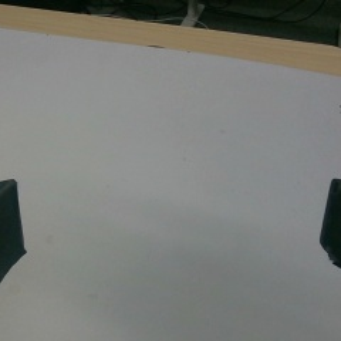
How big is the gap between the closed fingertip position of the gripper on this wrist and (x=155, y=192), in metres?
0.159

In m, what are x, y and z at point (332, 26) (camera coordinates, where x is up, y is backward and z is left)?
(0.695, -1.557, -0.779)

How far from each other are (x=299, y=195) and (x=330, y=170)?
43 mm

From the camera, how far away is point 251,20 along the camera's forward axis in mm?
1592

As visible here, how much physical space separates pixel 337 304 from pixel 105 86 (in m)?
0.300

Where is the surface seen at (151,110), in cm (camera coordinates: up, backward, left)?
(6.5, -33.1, 2.1)

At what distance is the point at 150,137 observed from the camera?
0.308 metres

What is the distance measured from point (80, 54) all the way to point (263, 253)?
32.3 cm

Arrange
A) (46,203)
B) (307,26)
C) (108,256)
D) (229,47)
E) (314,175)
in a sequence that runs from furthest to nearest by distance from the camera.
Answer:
1. (307,26)
2. (229,47)
3. (314,175)
4. (46,203)
5. (108,256)

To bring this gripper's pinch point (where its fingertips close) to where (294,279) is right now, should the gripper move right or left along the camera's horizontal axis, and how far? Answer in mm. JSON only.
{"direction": "right", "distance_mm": 91}

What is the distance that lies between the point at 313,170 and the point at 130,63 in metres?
0.240

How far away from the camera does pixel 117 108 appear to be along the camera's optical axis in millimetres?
331

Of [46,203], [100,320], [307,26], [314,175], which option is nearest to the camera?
[100,320]

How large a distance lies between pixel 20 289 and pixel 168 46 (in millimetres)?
358

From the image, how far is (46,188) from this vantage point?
26.9 centimetres

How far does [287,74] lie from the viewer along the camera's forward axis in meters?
0.368

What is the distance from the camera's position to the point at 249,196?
27.2 cm

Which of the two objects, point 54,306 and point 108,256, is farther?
point 108,256

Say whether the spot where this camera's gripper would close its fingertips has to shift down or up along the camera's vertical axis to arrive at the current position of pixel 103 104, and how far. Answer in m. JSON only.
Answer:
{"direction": "up", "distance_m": 0.079}

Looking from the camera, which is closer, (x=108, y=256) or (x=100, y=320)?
(x=100, y=320)

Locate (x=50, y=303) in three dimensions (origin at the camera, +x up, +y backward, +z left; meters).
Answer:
(-0.095, -0.212, 0.085)

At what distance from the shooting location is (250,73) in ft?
1.213

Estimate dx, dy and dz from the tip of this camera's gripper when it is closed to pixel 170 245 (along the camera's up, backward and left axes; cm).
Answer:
(-5.2, -13.0, -0.2)

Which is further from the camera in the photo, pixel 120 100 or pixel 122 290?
pixel 120 100

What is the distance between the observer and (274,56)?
1.390 ft

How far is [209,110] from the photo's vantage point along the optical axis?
33.2 cm

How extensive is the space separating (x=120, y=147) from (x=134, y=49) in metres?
0.167
